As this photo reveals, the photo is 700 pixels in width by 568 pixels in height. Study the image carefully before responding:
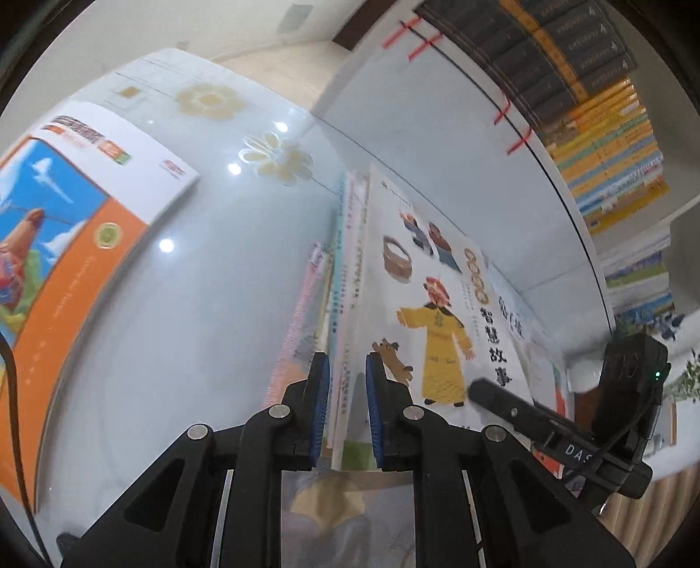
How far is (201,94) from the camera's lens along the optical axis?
8.38 inches

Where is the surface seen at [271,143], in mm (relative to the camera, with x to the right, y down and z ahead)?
(-77, -152, 239)

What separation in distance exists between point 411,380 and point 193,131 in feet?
0.912

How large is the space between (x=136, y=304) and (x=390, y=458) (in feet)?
0.510

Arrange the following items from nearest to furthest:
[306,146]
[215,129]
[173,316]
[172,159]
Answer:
[173,316], [172,159], [215,129], [306,146]

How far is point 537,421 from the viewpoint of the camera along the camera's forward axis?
11.4 cm

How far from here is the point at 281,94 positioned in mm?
287

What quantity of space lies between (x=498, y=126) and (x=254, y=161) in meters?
0.282

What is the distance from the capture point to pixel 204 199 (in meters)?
0.176

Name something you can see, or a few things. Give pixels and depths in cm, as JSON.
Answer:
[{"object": "glossy table", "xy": [197, 284], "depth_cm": 15.3}]

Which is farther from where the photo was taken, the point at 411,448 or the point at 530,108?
the point at 530,108

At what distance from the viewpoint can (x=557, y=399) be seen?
42.3 cm

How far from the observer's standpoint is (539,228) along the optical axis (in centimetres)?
34.0

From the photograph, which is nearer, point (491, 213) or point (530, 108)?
point (530, 108)

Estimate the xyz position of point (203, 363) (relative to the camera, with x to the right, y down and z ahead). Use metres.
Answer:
(-0.084, 0.042, 0.138)

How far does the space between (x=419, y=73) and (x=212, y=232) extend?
10.82 inches

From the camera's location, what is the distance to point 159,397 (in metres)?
0.116

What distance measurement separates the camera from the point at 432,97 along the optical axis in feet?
0.796
